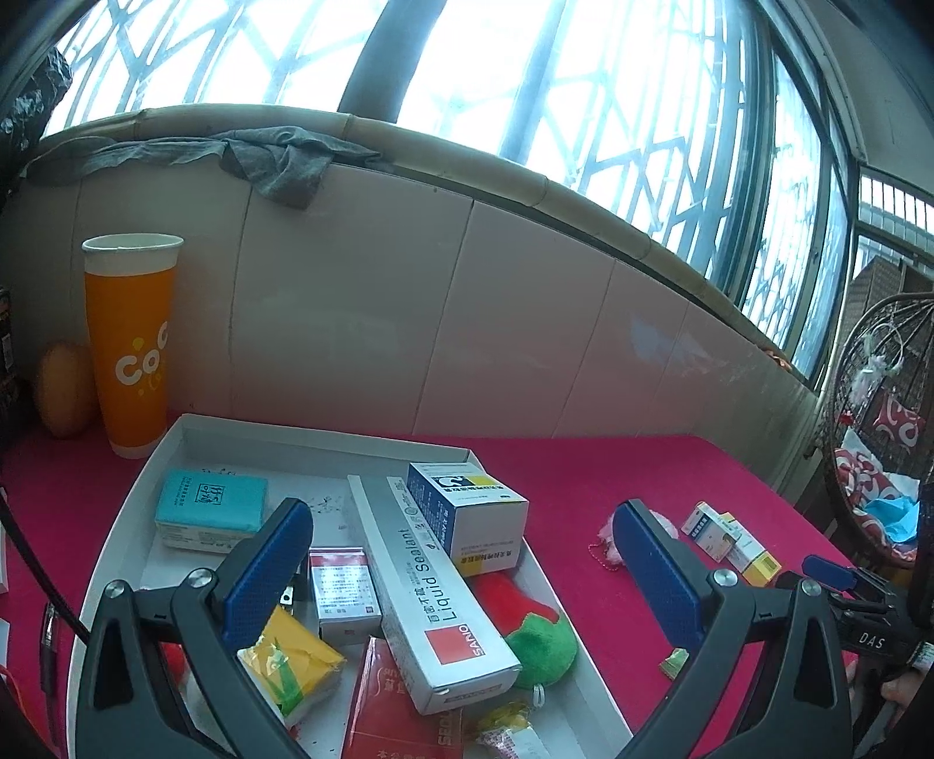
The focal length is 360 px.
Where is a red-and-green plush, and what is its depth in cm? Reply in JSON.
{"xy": [529, 625], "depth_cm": 14.3}
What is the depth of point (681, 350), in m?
0.51
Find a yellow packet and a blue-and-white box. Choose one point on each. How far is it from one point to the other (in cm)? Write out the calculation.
Yellow packet: at (289, 663), depth ≈ 11.1 cm
Blue-and-white box: at (470, 514), depth ≈ 19.1 cm
Offset across the image ≈ 9.4 cm
Depth offset = 19.1 − 11.1 = 8.0 cm
Total distance = √(offset across the image² + depth offset²) = √(9.4² + 8.0²) = 12.3 cm
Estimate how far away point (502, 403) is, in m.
0.41
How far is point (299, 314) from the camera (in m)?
0.28
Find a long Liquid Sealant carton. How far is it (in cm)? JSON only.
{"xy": [429, 578], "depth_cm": 16.7}
